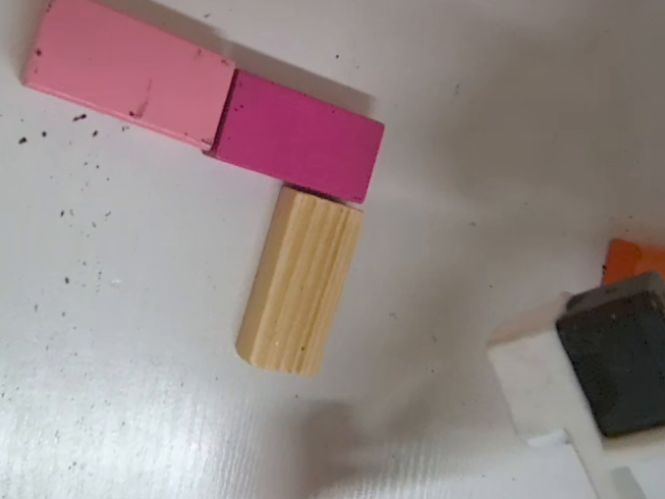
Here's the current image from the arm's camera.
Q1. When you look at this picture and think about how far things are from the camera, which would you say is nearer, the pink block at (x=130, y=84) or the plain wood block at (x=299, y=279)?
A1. the pink block

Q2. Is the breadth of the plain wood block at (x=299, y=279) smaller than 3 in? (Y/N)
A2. Y

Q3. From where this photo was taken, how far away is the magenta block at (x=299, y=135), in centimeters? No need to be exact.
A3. 23 cm

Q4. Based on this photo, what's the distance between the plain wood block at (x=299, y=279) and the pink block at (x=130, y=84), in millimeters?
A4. 87 mm

